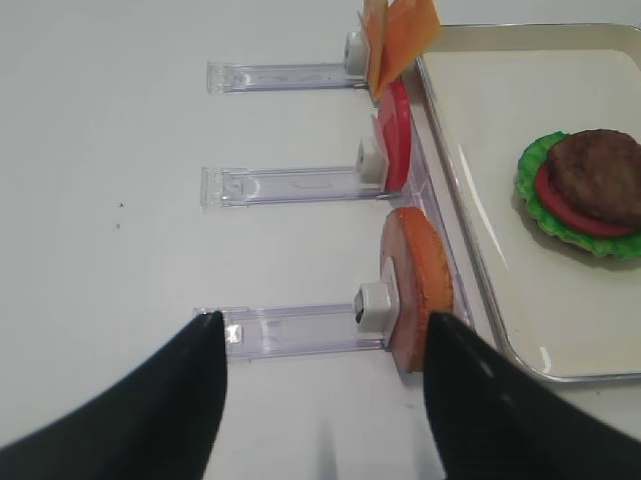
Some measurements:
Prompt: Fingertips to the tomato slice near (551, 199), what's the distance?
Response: About 30.1 centimeters from the tomato slice near (551, 199).

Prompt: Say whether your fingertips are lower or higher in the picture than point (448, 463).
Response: The fingertips are higher in the picture.

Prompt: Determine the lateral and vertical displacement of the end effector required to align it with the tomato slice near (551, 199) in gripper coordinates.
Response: Move 17.2 centimeters to the right and 5.1 centimeters down.

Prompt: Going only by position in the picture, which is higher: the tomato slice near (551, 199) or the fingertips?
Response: In the picture, the tomato slice near (551, 199) appears higher than the fingertips.

